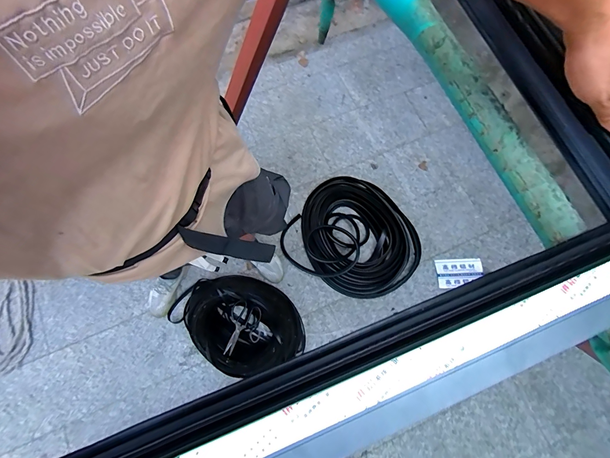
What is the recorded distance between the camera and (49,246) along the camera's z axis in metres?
0.294

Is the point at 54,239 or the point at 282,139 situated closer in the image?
the point at 54,239

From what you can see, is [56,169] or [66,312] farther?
[66,312]

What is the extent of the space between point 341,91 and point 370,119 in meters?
0.222

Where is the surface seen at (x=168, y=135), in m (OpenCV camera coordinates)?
(-0.128, -0.087, 0.291)

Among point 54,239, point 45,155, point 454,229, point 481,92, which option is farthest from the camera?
point 454,229

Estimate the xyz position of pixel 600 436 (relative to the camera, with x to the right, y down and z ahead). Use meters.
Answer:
(1.255, 0.878, 1.314)

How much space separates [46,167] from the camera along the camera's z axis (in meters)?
0.234

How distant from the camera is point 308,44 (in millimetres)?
1753

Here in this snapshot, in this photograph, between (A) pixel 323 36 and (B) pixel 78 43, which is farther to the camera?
(A) pixel 323 36

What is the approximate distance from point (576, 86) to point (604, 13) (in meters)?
0.068

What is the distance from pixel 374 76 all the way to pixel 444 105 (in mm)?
409

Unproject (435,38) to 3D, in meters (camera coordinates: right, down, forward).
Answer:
(0.195, -0.285, 0.464)

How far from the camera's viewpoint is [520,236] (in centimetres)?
151.2

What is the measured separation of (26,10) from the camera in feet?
0.524

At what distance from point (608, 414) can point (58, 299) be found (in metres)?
2.461

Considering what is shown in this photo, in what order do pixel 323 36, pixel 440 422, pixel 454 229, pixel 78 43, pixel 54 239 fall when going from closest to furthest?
pixel 78 43
pixel 54 239
pixel 323 36
pixel 440 422
pixel 454 229

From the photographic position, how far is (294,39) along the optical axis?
1782 millimetres

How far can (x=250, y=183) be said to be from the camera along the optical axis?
637 mm

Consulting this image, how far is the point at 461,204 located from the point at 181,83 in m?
1.563

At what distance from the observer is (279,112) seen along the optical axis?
164.9 centimetres

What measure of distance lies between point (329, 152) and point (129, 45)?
143.2 cm

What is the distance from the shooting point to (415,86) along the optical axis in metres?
1.697
